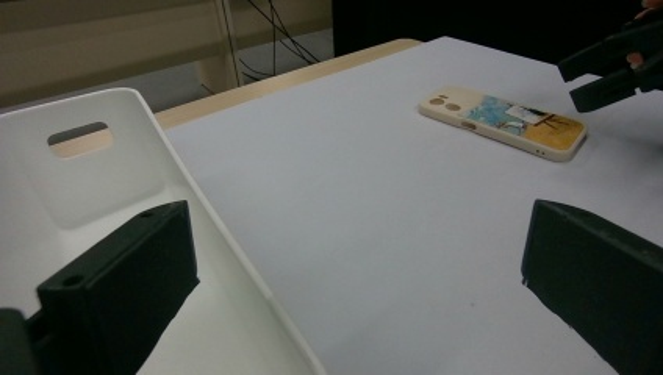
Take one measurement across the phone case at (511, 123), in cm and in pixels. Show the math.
Real span ≈ 16.6 cm
Endpoints: (430, 96), (579, 146)
Span in the image = sqrt((579 - 430)^2 + (146 - 96)^2) = 157 px
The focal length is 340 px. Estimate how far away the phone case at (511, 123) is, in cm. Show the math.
Depth = focal length * real span / span in the image = 340 * 16.6 / 157 = 35.9 cm
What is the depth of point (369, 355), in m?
0.19
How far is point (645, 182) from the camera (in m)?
0.30
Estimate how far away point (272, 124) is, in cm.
40.0
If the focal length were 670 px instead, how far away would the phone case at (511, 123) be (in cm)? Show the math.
Depth = focal length * real span / span in the image = 670 * 16.6 / 157 = 70.8 cm
